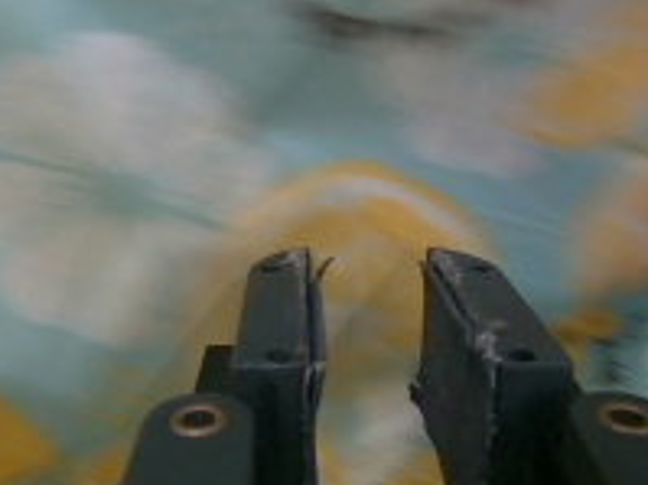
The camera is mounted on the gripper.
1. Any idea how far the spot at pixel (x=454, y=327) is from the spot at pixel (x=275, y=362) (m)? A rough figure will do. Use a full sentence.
A straight line from the spot at pixel (x=454, y=327) to the spot at pixel (x=275, y=362) would be 0.03 m long.
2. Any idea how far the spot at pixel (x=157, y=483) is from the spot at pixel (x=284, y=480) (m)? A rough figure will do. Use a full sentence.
A straight line from the spot at pixel (x=157, y=483) to the spot at pixel (x=284, y=480) would be 0.02 m long.
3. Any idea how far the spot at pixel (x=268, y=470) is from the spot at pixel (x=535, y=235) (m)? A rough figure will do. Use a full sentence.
A straight line from the spot at pixel (x=268, y=470) to the spot at pixel (x=535, y=235) would be 0.13 m long.
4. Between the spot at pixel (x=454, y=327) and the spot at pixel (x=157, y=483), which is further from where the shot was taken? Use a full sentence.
When the spot at pixel (x=157, y=483) and the spot at pixel (x=454, y=327) are compared by camera distance, the farther is the spot at pixel (x=454, y=327).
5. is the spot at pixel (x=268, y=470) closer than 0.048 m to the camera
No
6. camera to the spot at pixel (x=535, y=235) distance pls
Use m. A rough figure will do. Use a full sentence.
From the viewpoint of this photo, the spot at pixel (x=535, y=235) is 0.19 m away.
